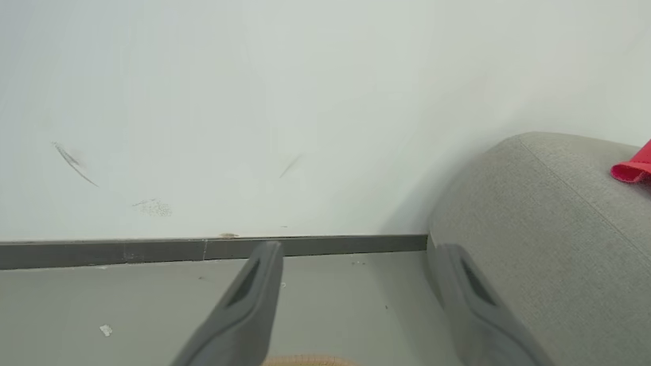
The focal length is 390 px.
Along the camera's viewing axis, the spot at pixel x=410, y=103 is fifty-four centimetres out.
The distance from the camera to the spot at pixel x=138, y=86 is forty-three centimetres.
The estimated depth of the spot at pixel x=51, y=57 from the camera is thirty-nine centimetres.
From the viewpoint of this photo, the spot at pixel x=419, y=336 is sixty-two centimetres away.
